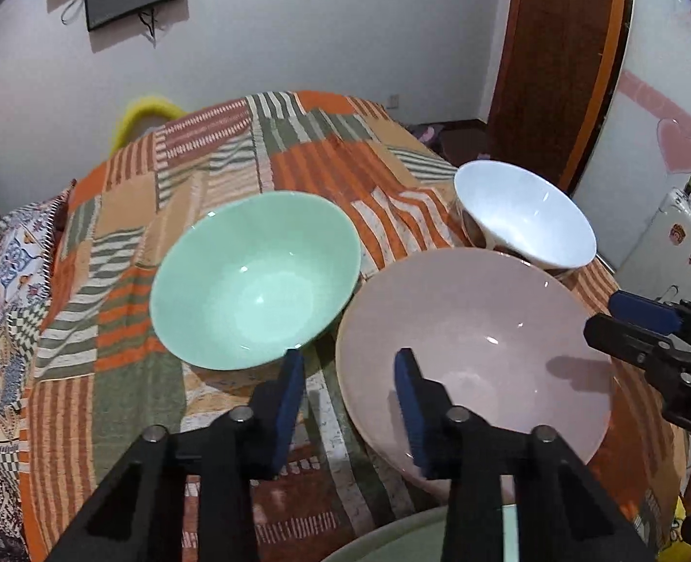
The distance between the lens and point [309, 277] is 0.218 m.
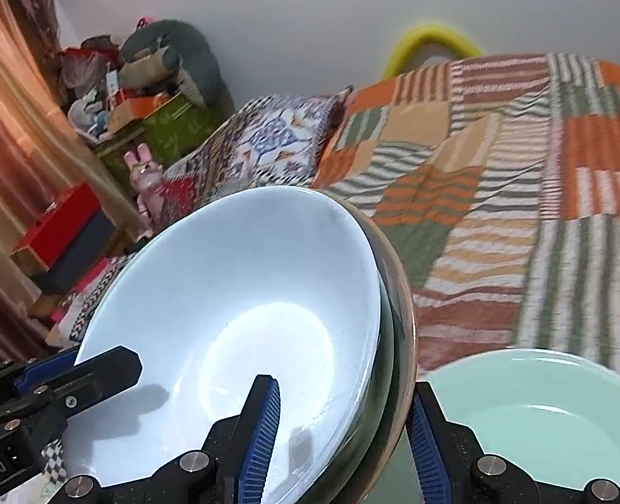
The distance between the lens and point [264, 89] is 1.600 m.
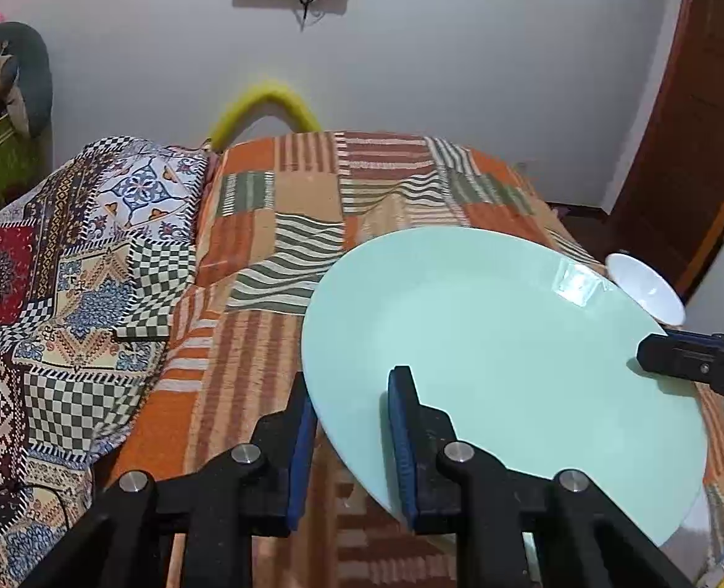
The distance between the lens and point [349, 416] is 0.102 m.
